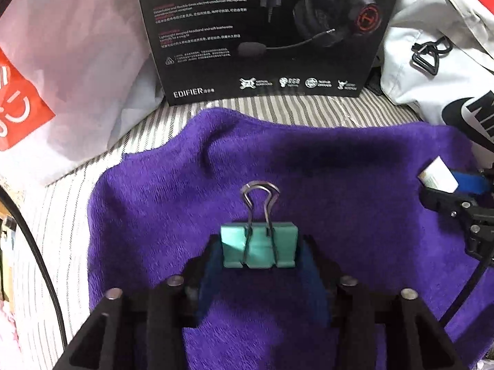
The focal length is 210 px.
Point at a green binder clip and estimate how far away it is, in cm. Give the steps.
Location: (256, 245)
Edges: (223, 224), (294, 224)
Apparent size = 294 - 223 = 71 px
Physical size: about 3.8 cm
Depth = focal length * physical size / apparent size = 210 * 3.8 / 71 = 11.2 cm
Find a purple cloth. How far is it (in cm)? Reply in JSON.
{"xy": [349, 185], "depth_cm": 14.6}
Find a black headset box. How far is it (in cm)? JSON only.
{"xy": [236, 22], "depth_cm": 12.5}
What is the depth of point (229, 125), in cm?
12.6
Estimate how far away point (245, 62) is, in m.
0.161
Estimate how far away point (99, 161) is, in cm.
15.8
